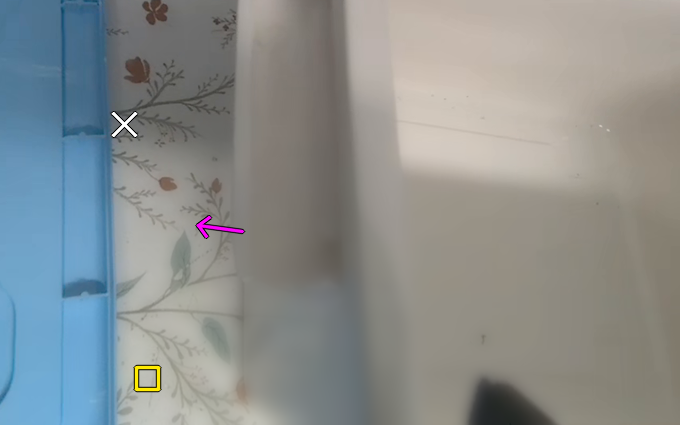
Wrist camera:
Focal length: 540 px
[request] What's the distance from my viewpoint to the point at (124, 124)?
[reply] ~27.6 cm
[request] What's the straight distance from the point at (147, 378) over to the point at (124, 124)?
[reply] ~12.2 cm
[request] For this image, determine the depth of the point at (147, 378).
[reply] ~26.2 cm
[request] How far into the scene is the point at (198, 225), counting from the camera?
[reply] ~28.7 cm
